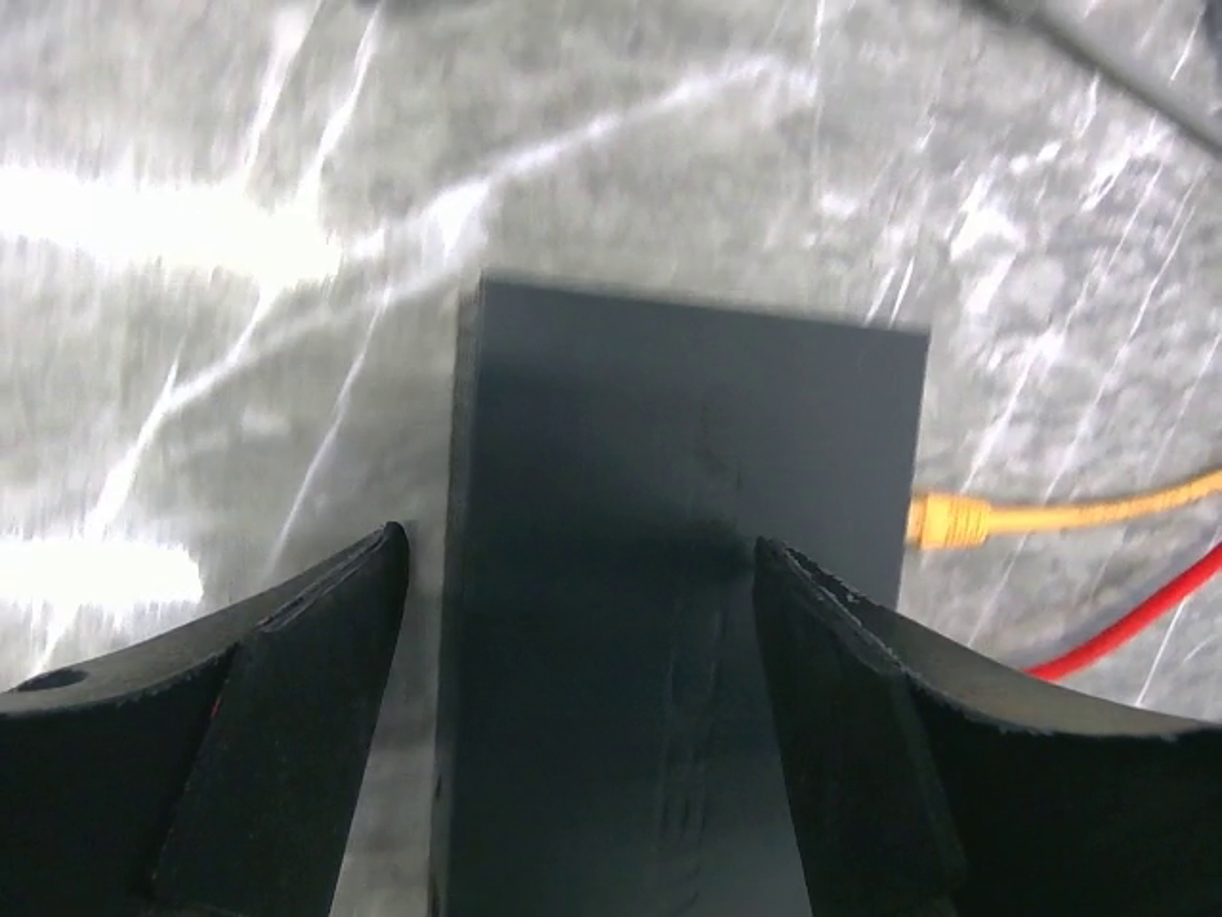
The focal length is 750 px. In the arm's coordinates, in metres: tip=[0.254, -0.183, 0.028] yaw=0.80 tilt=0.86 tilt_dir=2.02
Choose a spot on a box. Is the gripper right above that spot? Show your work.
Box: at (669, 575)
Spot straight below the gripper: (578, 552)
Gap right in the picture ≈ 0.016 m
Gap up in the picture ≈ -0.004 m
Picture right, in the arm's axes = (cos(yaw), sin(yaw)) = (cos(0.80), sin(0.80)) = (0.697, 0.717)
Picture up, in the arm's axes = (-sin(yaw), cos(yaw)) = (-0.717, 0.697)
Move = gap right * picture right + gap up * picture up = 0.016 * (0.697, 0.717) + (-0.004) * (-0.717, 0.697) = (0.014, 0.009) m
Goal = tip + move = (0.254, -0.183) + (0.014, 0.009) = (0.268, -0.174) m
Length of the move = sqrt(0.014^2 + 0.009^2) = 0.017 m
Lined up (within 0.02 m)? 0.017 < 0.02, so yes
